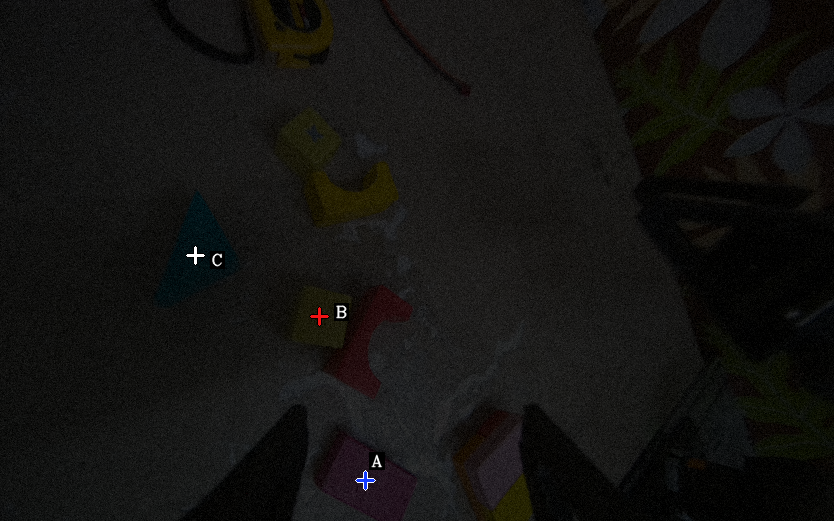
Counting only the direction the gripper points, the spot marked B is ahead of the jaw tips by 7.8 cm.
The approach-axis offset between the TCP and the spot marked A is 4.2 cm.
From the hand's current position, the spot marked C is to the left.
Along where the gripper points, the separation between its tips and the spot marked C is 7.2 cm.
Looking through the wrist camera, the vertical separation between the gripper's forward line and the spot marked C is 2.2 cm up.
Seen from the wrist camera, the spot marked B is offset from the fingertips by 5.4 cm left.
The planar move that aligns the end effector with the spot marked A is 2.9 cm left and 10.7 cm down.
